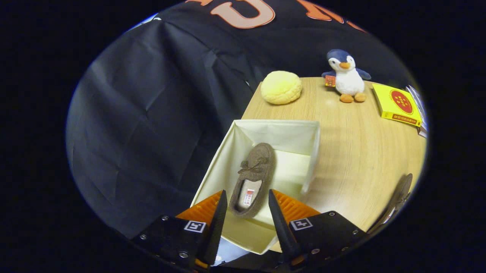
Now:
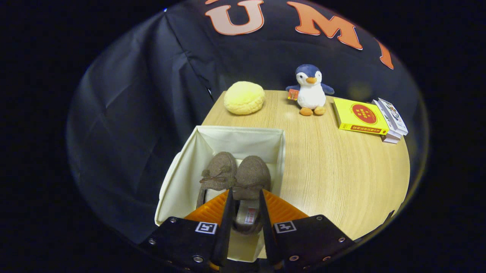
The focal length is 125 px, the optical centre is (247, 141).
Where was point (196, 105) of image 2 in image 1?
[236, 98]
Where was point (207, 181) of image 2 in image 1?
[244, 172]
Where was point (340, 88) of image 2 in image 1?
[376, 73]
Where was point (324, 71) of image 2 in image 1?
[355, 55]
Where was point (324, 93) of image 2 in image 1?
[361, 78]
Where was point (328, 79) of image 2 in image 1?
[362, 63]
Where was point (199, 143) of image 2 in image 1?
[237, 136]
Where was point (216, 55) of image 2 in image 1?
[245, 48]
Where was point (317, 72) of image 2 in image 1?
[348, 57]
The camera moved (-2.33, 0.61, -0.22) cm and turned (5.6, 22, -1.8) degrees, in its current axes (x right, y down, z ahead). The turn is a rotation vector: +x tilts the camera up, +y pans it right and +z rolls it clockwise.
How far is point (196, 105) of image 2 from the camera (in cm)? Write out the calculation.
In image 1: (236, 98)
Lens distortion: too large to triangulate
Depth ≈ 81.8 cm
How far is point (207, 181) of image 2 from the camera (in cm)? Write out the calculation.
In image 1: (244, 172)
Lens distortion: too large to triangulate
Depth ≈ 25.9 cm
